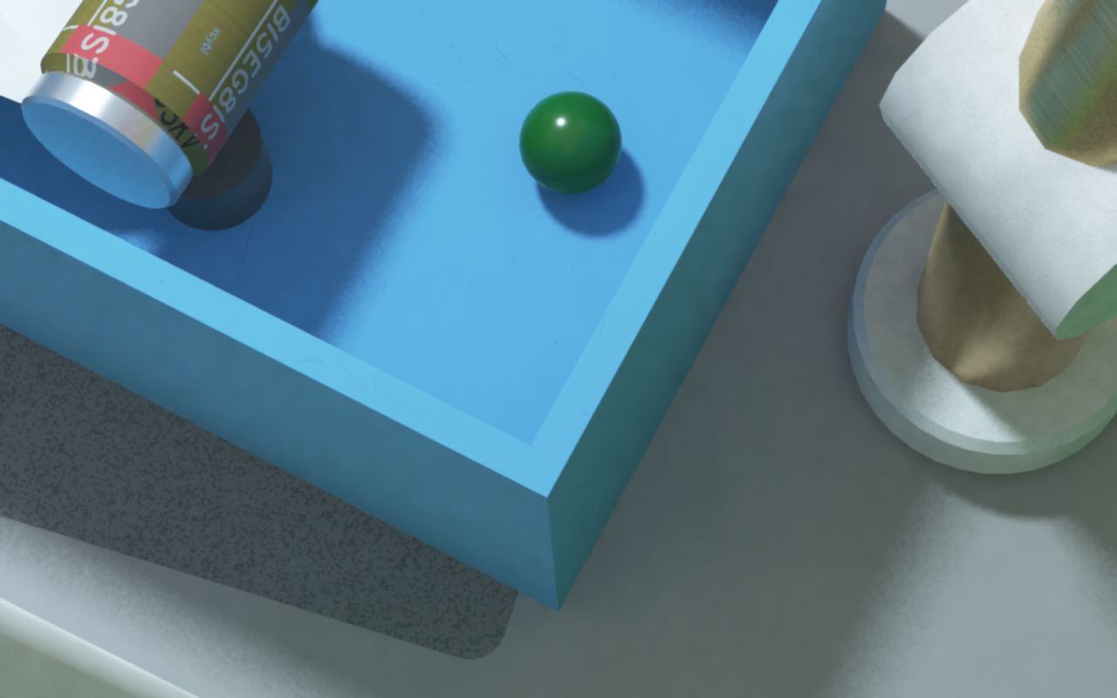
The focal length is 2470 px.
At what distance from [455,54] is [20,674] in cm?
53.6

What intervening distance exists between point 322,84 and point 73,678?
49.5 centimetres

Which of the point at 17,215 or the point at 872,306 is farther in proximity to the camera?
the point at 872,306

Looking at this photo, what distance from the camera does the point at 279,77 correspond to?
105.9 cm

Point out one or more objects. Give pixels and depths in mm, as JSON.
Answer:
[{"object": "ball", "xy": [570, 142], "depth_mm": 1002}]

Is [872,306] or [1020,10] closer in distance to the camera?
[1020,10]

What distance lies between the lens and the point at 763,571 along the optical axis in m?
0.987

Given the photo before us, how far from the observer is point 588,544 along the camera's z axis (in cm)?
97.3

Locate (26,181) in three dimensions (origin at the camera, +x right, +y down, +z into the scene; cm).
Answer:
(-22.5, -7.1, 104.6)

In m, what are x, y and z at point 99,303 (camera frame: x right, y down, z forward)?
(-0.167, -0.017, 0.899)

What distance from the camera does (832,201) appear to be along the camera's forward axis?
103.8 cm

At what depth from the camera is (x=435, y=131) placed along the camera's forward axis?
1.049m

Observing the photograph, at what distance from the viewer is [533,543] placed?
2.935 ft

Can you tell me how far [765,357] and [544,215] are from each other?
110mm

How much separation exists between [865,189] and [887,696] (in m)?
0.215

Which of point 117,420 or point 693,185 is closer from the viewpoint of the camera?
point 693,185

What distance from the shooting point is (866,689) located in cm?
97.0

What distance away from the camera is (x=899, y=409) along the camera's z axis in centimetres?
97.5
